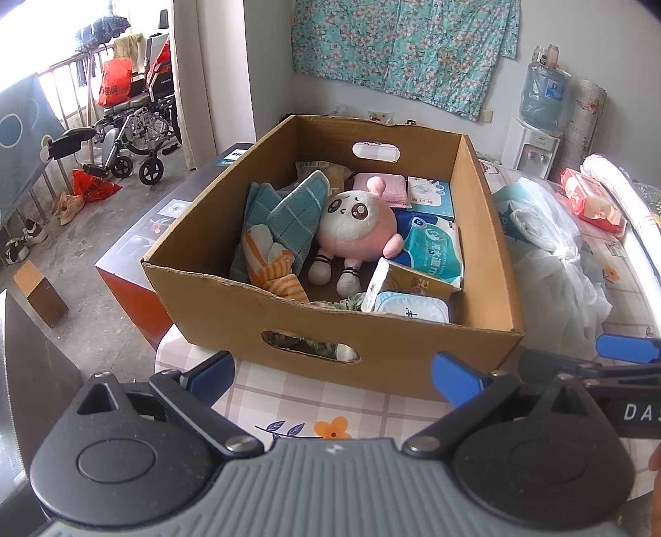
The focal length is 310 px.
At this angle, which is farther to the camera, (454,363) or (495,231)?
(495,231)

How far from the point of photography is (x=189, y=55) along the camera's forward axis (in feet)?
3.634

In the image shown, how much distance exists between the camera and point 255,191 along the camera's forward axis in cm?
36.4

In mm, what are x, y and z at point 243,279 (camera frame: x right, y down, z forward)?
(-97, -3, 322)

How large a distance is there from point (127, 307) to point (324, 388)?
475 mm

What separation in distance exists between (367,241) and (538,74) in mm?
1704

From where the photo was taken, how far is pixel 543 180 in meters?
0.588

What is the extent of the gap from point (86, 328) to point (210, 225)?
100.4 cm

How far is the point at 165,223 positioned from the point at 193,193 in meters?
0.108

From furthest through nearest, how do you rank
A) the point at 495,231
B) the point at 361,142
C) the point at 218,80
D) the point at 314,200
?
the point at 218,80, the point at 361,142, the point at 314,200, the point at 495,231

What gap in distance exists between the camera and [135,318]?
0.542m

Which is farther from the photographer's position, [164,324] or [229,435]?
[164,324]

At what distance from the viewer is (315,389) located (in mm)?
270

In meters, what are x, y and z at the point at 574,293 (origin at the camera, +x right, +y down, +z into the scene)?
(0.252, 0.012, 0.254)

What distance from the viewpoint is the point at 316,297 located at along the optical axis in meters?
0.335

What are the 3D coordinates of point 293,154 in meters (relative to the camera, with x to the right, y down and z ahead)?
(-0.068, -0.214, 0.486)

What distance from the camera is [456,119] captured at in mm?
1634

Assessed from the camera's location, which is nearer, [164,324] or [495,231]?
[495,231]

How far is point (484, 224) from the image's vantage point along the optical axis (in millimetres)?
269

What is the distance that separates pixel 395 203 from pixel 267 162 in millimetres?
188

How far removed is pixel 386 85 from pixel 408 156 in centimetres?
151.1

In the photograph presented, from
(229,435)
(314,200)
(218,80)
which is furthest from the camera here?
(218,80)

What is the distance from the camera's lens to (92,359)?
79.0 cm
